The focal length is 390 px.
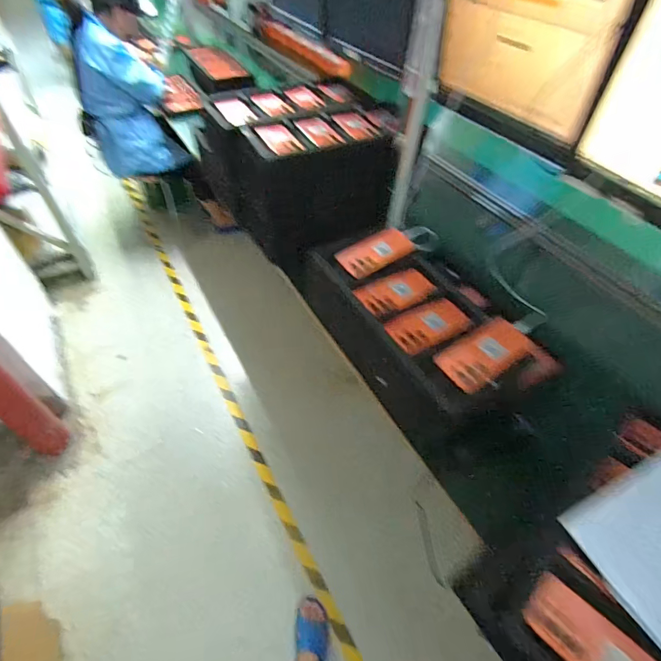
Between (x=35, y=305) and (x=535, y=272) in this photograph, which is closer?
(x=535, y=272)

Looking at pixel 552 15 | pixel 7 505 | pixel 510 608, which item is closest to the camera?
pixel 510 608

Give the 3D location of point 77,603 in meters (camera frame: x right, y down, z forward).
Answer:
(-0.762, 0.820, 1.178)

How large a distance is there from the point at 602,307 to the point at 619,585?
841 millimetres

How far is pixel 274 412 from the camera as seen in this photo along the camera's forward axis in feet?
5.392

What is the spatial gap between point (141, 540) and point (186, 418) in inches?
17.74

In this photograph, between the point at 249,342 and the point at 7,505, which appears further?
the point at 249,342

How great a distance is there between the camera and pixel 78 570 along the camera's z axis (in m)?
1.231

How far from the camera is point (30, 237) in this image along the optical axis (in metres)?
1.669

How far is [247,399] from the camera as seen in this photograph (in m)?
1.645

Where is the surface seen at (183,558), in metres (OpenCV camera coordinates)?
(-0.487, 0.756, 1.302)

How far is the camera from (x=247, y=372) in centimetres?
169.9

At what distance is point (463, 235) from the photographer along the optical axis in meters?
1.462

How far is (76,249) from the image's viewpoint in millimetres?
1825

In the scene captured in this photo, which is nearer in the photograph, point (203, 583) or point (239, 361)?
point (203, 583)

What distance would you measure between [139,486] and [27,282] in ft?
3.405

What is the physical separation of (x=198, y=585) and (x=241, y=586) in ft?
0.460

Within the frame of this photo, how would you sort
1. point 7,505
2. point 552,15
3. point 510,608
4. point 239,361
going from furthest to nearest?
point 239,361 → point 7,505 → point 552,15 → point 510,608

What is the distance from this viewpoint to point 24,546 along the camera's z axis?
122.0 cm

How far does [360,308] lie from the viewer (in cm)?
79.6

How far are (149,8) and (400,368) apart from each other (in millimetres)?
1803

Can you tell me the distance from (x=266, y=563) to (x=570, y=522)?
3.257 ft

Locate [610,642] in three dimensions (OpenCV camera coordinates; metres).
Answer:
(0.342, 0.380, 0.477)
